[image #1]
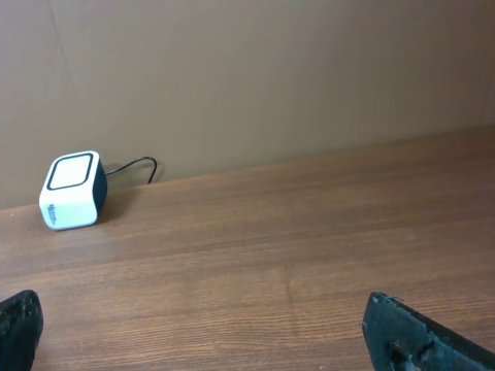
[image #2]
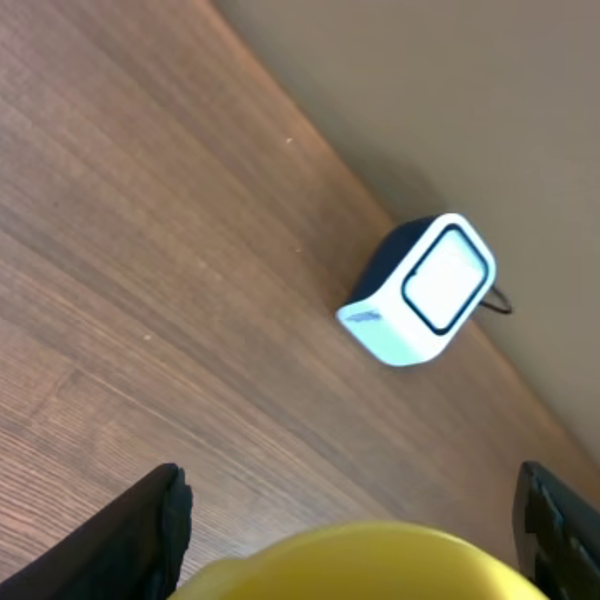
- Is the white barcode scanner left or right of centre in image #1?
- Left.
